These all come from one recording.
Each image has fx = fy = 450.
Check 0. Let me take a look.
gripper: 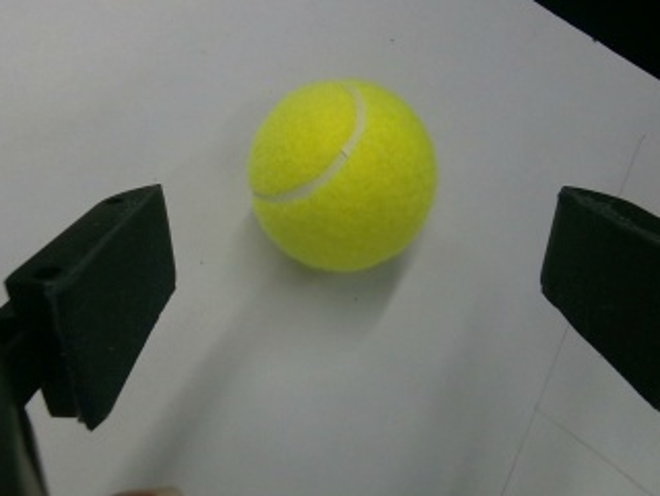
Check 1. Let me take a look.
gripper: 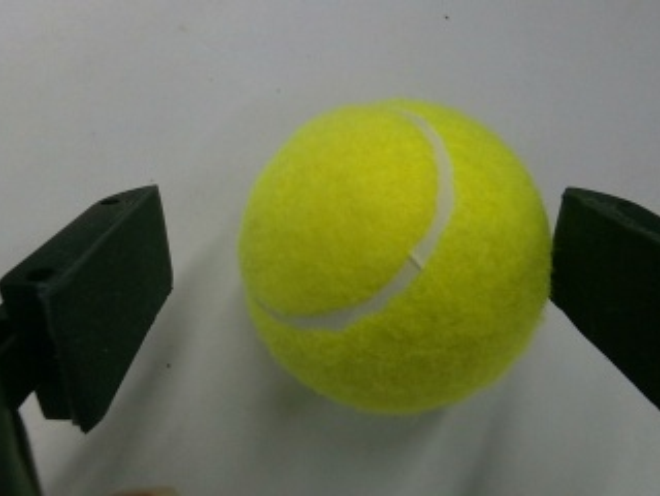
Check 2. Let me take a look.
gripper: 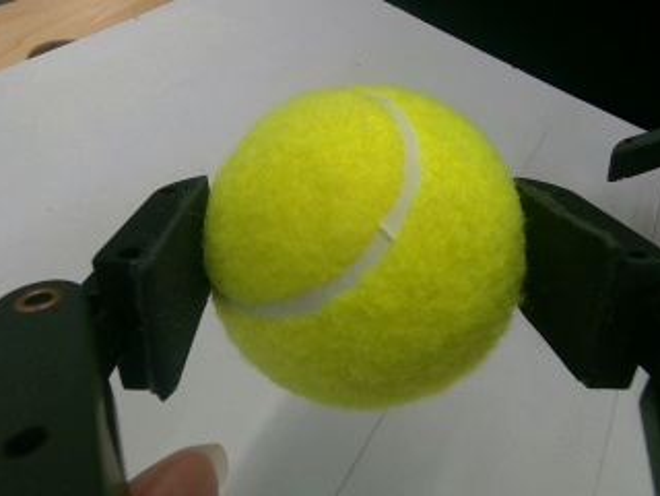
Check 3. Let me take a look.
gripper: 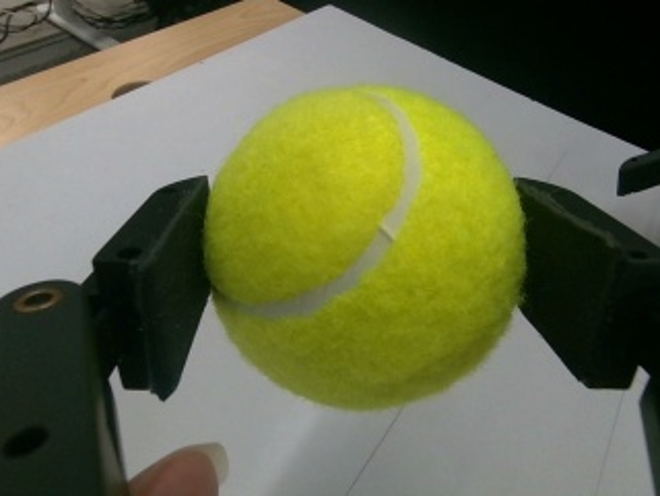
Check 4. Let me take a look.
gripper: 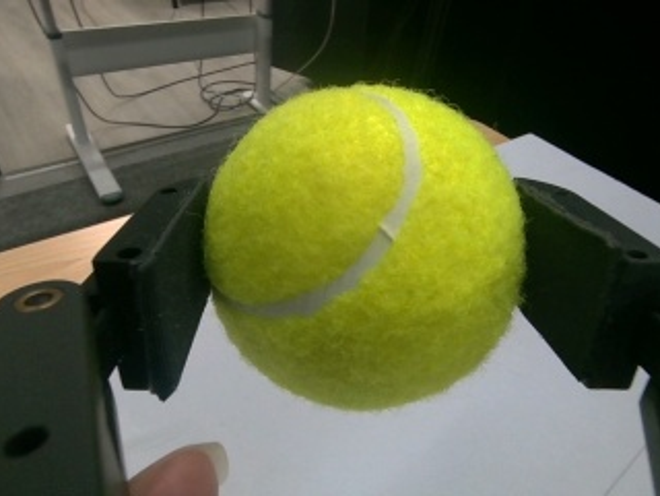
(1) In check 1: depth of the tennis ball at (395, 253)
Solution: ~7.0 centimetres.
